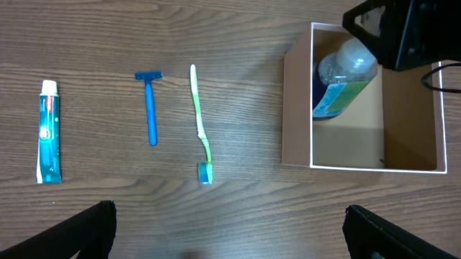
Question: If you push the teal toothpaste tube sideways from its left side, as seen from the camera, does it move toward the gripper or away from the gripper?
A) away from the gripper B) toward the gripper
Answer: B

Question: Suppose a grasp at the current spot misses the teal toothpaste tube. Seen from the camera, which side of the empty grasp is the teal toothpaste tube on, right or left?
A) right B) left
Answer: B

